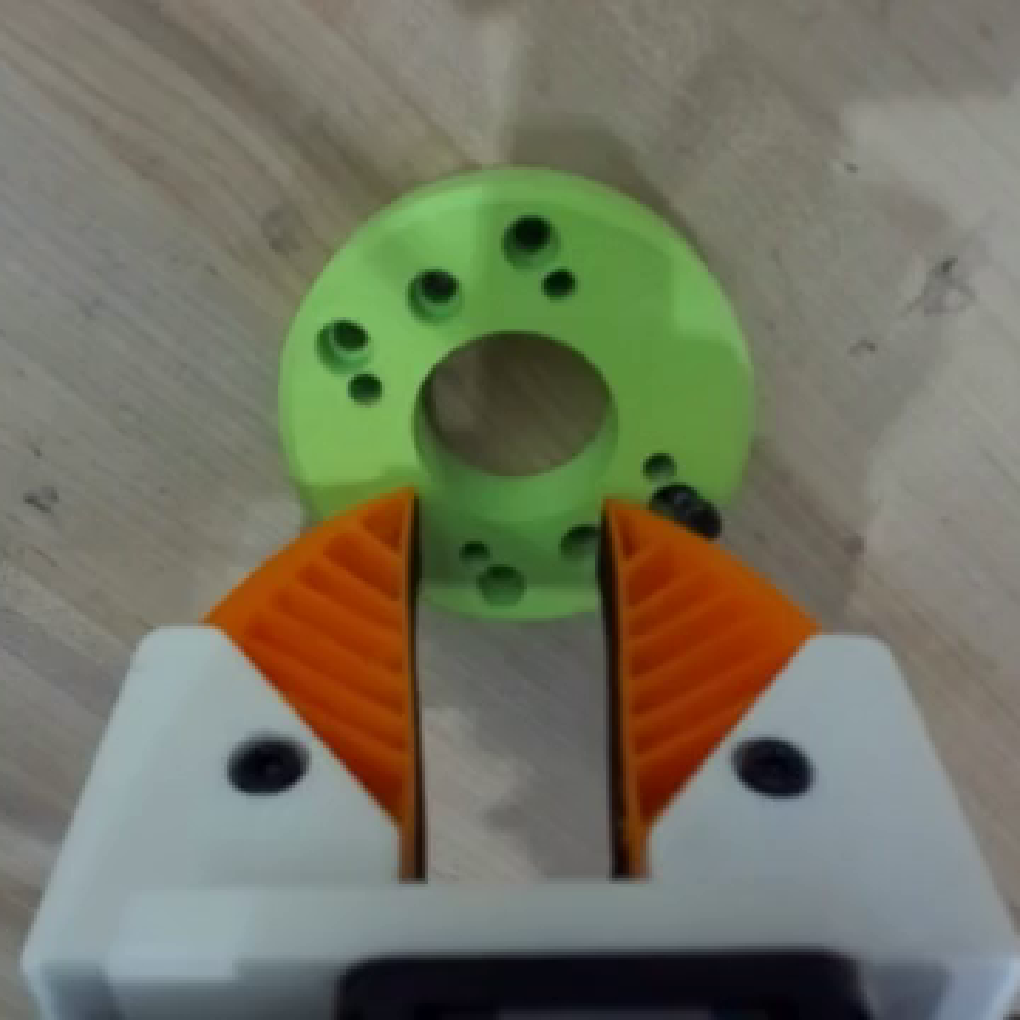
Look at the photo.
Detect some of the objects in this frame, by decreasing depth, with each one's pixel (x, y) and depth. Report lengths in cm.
- green plastic disc: [576, 262]; 17.5 cm
- black screw: [678, 502]; 17.3 cm
- black screw: [262, 766]; 11.4 cm
- black screw: [766, 766]; 11.1 cm

